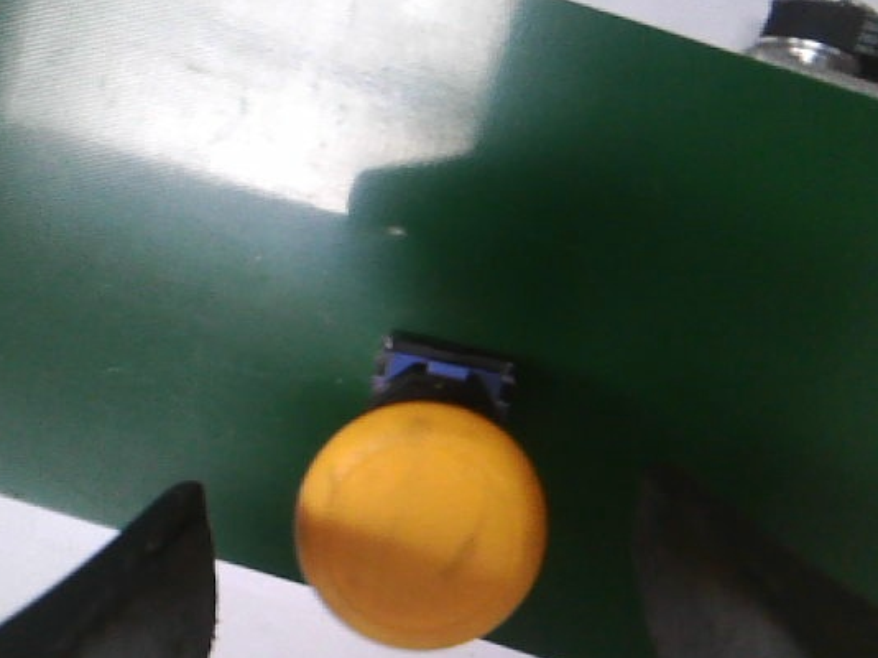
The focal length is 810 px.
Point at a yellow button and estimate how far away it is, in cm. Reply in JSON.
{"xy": [418, 504], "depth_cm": 11.7}
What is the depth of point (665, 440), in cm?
19.2
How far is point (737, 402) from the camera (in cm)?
19.0
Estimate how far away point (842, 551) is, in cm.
19.4
